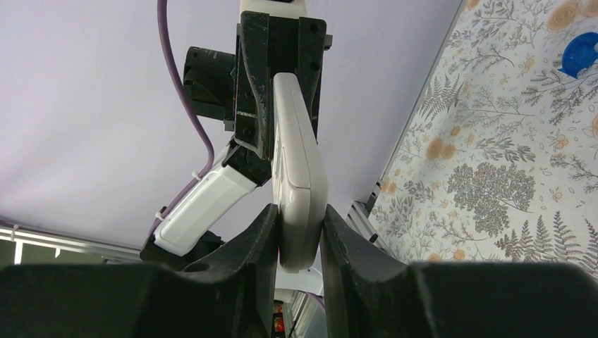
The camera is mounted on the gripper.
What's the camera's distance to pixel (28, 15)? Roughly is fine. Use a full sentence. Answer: Looking through the camera, pixel (28, 15) is about 59 cm away.
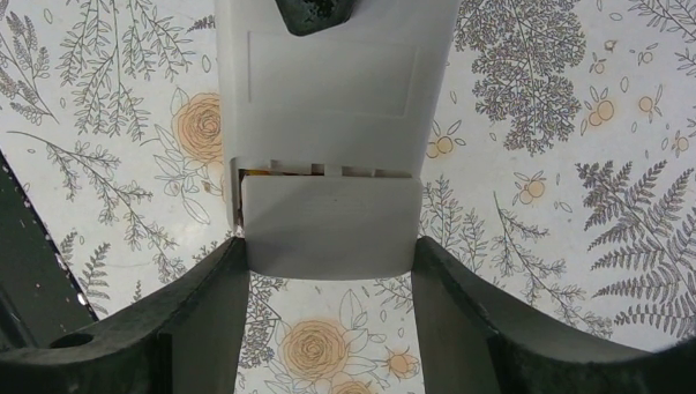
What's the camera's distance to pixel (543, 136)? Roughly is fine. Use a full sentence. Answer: Looking through the camera, pixel (543, 136) is about 29 cm away.
